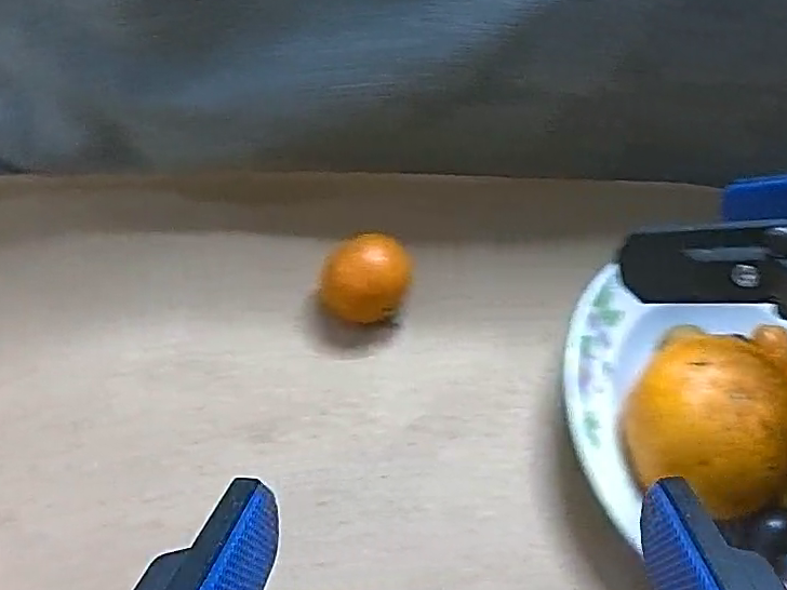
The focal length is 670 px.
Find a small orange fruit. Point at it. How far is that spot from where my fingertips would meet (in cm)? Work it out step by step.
Where the fingertips would meet: pixel (456, 488), depth: about 13.1 cm
Small orange fruit: pixel (367, 272), depth: about 25.5 cm
Ahead = object depth - fingertip depth = 25.5 - 13.1 = 12.4 cm
Right of the fingertips: about -3.5 cm
Down from the fingertips: about -5.1 cm
Total distance = sqrt(ahead^2 + right^2 + down^2) = sqrt(12.4^2 + (-3.5)^2 + (-5.1)^2) = 13.9 cm
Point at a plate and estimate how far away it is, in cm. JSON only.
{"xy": [613, 331], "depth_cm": 27.6}
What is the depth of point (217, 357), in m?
0.252
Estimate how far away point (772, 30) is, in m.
0.260
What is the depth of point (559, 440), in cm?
26.6
